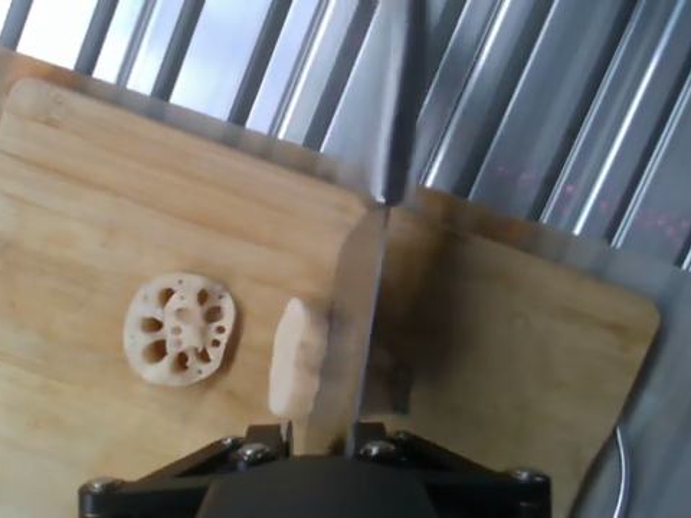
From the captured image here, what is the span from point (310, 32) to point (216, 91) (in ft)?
0.18

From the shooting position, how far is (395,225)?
1.051ft

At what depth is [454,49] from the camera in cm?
32.9

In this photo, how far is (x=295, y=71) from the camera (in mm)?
329

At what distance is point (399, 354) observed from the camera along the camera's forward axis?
32.8 centimetres

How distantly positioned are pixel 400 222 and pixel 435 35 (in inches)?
3.79

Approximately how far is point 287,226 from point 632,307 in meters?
0.18

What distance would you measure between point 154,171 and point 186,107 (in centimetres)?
4.0

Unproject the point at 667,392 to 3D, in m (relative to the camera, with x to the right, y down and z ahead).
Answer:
(0.169, 0.070, 0.349)

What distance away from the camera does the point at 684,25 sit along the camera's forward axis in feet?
1.08

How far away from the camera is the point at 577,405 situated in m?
0.33

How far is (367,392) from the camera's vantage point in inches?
13.11

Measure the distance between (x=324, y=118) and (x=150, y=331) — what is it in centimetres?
13.7

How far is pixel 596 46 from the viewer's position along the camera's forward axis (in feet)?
1.08

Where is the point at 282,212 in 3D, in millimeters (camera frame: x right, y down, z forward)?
(-31, -23, 319)

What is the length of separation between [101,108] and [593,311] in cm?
26.1

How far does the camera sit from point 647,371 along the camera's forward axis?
0.35m

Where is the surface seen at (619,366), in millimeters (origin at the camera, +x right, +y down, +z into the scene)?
(137, 54, 331)
